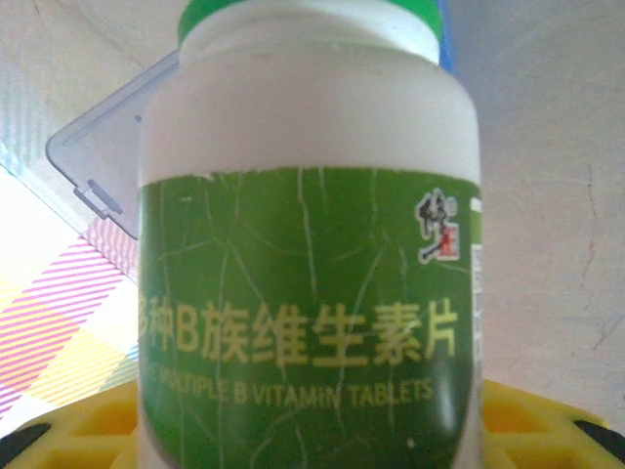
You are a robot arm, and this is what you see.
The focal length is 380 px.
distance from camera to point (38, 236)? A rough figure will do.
40 cm.
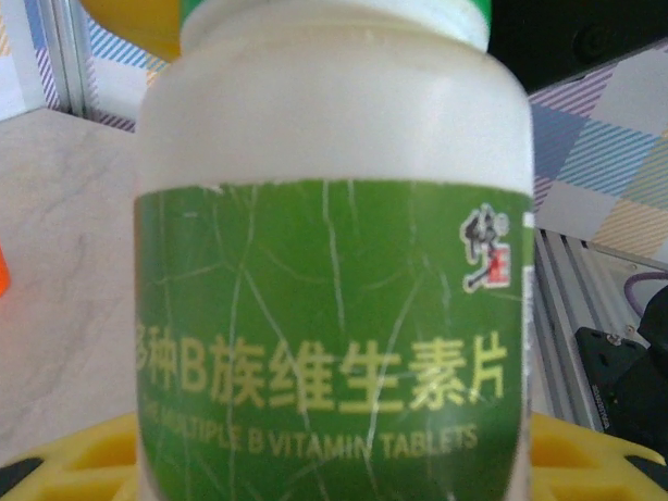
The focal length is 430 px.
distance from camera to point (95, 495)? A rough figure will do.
6 cm.
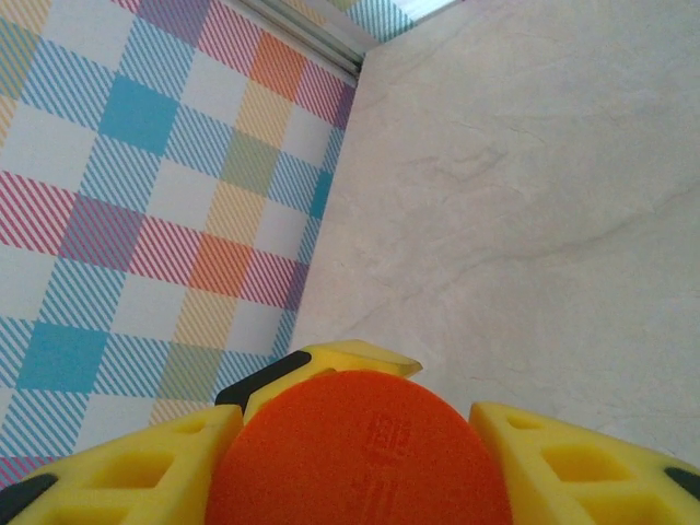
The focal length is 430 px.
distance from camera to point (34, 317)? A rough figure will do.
55 cm.
